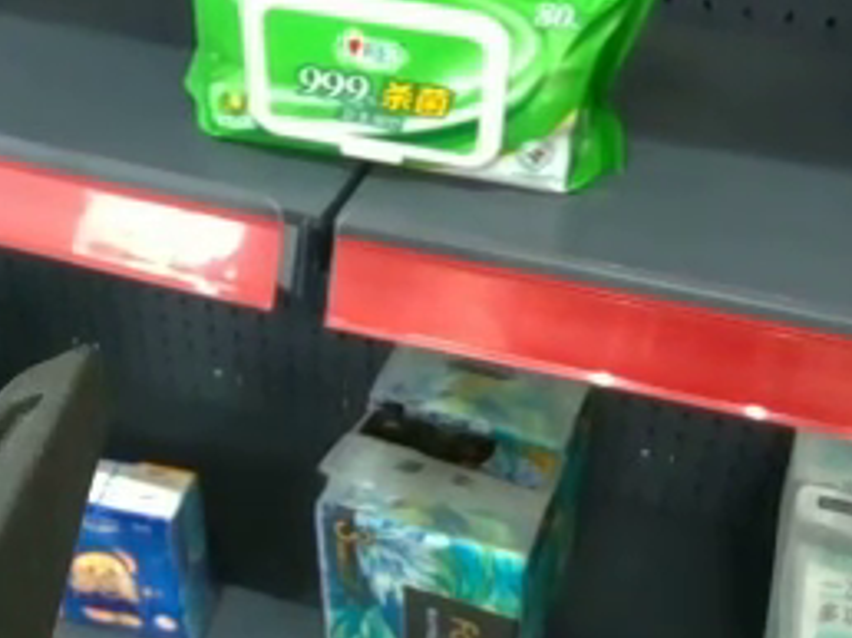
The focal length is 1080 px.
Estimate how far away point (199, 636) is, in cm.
74.3
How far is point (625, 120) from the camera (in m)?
0.548
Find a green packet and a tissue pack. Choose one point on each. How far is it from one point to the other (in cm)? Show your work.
Green packet: at (417, 28), depth ~ 43.8 cm
Tissue pack: at (137, 570), depth ~ 69.2 cm
Gap across the image ~ 31.1 cm
Depth gap = 69.2 - 43.8 = 25.4 cm
Distance = sqrt(gap across the image**2 + depth gap**2) = sqrt(31.1**2 + 25.4**2) = 40.2 cm
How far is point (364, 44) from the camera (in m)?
0.446
